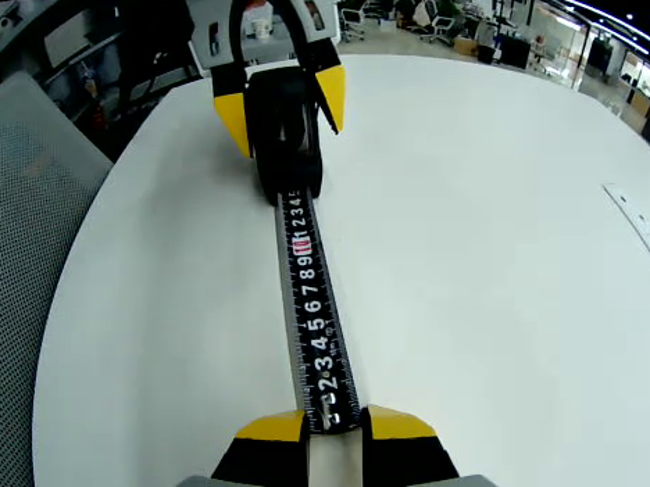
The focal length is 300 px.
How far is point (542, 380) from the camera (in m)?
0.125
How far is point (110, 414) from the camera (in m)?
0.123
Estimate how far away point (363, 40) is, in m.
3.185
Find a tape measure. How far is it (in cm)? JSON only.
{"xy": [320, 358], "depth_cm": 12.7}
